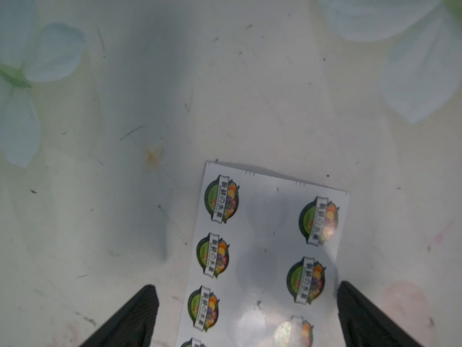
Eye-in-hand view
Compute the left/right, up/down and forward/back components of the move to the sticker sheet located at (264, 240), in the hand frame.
1.2 cm right, 1.4 cm up, 1.8 cm forward
